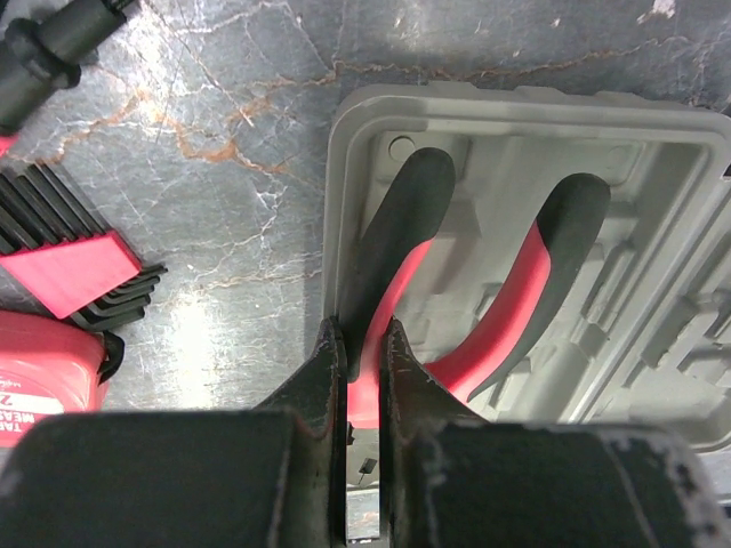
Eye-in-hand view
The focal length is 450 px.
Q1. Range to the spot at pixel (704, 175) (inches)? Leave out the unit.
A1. 5.5

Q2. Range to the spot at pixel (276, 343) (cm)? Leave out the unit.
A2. 18.8

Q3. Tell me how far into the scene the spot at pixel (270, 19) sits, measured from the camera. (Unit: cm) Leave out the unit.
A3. 11.4

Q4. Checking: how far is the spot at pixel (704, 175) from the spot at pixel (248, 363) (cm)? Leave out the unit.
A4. 18.1

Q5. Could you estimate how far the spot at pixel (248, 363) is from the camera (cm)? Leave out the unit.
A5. 19.3

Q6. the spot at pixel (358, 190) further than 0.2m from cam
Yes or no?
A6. No.

